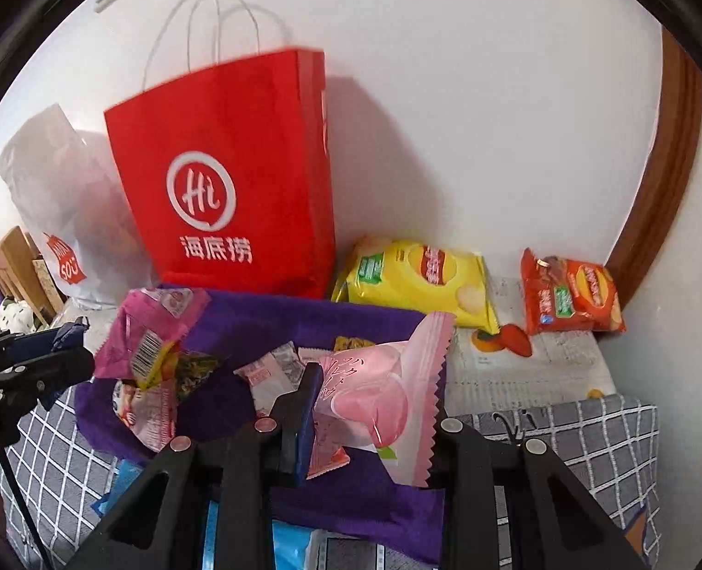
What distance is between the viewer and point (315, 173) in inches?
9.21

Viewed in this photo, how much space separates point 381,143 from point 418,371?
0.283 meters

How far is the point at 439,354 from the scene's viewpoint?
0.252 ft

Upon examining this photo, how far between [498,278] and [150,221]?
465 mm

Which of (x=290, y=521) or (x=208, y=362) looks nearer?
(x=290, y=521)

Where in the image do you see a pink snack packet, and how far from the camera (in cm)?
(381, 396), 7.9 cm

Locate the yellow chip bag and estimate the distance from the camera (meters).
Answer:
(422,276), 0.309 meters

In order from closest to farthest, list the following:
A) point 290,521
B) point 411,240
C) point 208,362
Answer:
point 290,521 → point 208,362 → point 411,240

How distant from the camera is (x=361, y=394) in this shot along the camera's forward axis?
83 millimetres

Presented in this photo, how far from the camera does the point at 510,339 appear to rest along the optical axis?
295 millimetres

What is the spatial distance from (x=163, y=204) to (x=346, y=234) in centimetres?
23.1

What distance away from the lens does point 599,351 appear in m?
0.272

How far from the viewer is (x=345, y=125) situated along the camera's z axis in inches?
11.03

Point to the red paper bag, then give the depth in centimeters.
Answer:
(233, 179), 21.8 centimeters

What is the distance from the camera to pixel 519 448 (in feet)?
0.207

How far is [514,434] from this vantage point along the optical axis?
19.8 centimetres

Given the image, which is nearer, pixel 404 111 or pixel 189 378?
pixel 189 378

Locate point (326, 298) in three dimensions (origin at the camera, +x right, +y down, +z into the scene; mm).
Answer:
(-27, 15, 311)

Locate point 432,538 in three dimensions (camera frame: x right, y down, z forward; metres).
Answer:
(0.052, 0.165, 0.124)

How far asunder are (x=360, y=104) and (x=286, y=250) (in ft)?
0.582
